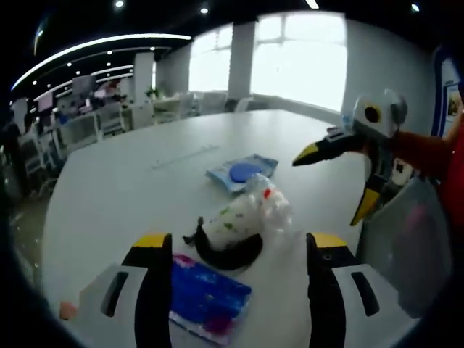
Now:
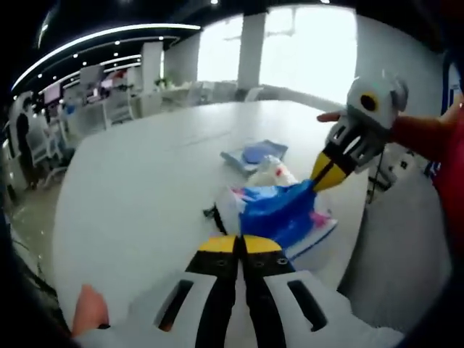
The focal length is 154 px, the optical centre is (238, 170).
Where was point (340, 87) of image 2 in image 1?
[332, 94]
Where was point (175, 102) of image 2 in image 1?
[167, 113]
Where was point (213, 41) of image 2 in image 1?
[204, 51]
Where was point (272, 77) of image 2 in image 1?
[262, 86]
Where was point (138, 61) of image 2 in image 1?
[131, 71]
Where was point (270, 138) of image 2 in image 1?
[259, 152]
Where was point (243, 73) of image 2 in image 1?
[233, 83]
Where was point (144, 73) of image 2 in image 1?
[136, 84]
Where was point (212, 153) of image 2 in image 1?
[200, 170]
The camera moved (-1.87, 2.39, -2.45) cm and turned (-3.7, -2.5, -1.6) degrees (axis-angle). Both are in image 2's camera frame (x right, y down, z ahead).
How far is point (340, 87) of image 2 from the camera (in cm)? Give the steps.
Same point in image 1: (332, 94)
Lens distortion: too large to triangulate
Estimated depth ≈ 168.5 cm
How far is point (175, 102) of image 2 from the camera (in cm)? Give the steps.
Same point in image 1: (167, 113)
Lens distortion: too large to triangulate
Estimated depth ≈ 276.0 cm
